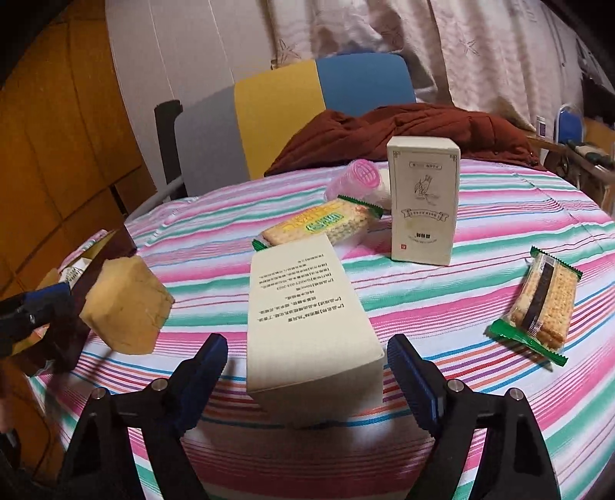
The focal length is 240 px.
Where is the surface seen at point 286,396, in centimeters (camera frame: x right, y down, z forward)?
(-0.7, 4.5, 7.6)

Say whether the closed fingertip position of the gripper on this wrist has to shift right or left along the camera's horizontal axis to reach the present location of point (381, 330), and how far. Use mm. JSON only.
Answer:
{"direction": "right", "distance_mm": 46}

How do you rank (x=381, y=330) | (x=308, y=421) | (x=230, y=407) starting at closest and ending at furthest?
(x=308, y=421)
(x=230, y=407)
(x=381, y=330)

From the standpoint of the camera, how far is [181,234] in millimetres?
331

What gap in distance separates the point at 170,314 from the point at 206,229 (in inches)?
6.58

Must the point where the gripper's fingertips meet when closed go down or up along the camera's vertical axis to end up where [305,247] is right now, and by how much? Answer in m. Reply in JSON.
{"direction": "up", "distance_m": 0.050}

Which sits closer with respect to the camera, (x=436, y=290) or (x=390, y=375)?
(x=390, y=375)

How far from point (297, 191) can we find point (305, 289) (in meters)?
0.276

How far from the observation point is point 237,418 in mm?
110

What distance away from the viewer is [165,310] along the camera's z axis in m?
0.190

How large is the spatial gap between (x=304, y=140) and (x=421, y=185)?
13.93 inches

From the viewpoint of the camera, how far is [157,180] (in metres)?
1.335

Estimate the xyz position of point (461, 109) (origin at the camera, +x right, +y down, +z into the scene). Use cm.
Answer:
(34.2, -35.5, 34.5)

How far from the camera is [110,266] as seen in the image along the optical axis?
0.172 metres

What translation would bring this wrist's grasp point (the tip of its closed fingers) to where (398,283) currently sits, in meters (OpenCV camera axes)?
(0.067, -0.027, 0.039)

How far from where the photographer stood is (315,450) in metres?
0.090

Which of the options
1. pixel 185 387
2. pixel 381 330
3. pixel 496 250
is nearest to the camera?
pixel 185 387

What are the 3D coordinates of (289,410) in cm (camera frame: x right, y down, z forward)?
(-0.7, 5.7, 8.4)

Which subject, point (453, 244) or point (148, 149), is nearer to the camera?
point (453, 244)

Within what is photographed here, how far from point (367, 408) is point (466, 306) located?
0.319 feet

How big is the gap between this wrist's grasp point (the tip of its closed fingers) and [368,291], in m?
0.063

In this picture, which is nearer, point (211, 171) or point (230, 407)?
point (230, 407)

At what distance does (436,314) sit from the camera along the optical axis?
0.448ft

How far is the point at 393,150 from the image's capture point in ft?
0.438

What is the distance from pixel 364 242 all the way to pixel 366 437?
0.550 feet

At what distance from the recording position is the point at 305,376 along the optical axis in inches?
2.91

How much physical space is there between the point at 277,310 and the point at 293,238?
0.086m
